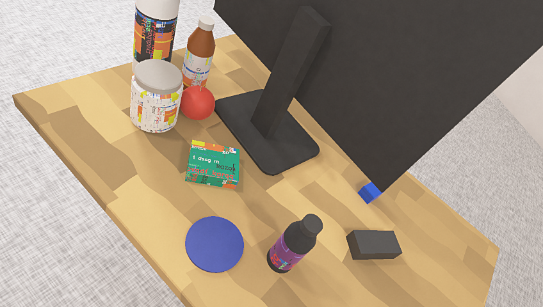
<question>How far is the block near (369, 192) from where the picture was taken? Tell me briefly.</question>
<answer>The block near (369, 192) sits about 69.1 centimeters away.</answer>
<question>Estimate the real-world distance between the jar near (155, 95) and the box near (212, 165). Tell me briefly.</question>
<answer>Around 15.2 centimeters, point to point.</answer>
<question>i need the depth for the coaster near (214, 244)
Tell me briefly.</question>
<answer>Close to 52.8 centimeters.</answer>
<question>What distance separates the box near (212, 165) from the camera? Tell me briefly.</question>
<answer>About 59.4 centimeters.</answer>
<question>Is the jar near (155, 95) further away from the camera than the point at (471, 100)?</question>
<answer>Yep</answer>
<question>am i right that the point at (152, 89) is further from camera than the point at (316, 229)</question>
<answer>Yep</answer>
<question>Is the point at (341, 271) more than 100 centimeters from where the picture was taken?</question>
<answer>Nope</answer>
